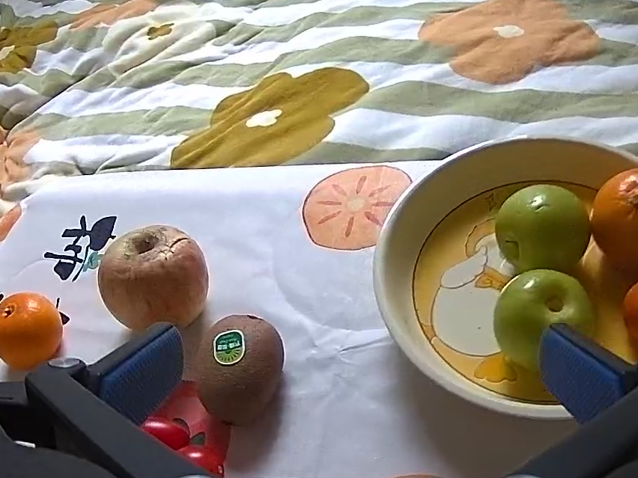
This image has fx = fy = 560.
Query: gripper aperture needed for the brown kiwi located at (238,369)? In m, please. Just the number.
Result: 0.047
